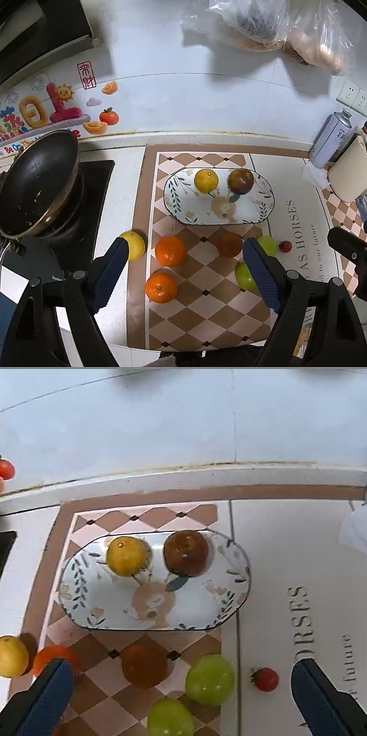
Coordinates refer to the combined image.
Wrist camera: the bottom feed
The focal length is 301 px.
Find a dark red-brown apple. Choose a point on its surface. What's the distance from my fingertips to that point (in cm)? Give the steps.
Where the fingertips would meet: pixel (184, 661), depth ≈ 12.9 cm
Dark red-brown apple: pixel (185, 553), depth ≈ 39.3 cm
Forward = object depth - fingertip depth = 39.3 - 12.9 = 26.4 cm
Right of the fingertips ≈ 0.5 cm
Down from the fingertips ≈ -7.0 cm
Distance = √(forward² + right² + down²) = √(26.4² + 0.5² + (-7.0)²) = 27.3 cm
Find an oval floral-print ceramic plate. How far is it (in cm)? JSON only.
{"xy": [96, 609], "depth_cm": 42.7}
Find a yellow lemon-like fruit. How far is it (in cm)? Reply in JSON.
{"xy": [8, 656], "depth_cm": 35.8}
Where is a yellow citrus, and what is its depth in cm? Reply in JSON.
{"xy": [126, 554], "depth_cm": 40.8}
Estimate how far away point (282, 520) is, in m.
0.47
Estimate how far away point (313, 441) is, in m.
0.43
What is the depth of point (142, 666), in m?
0.33
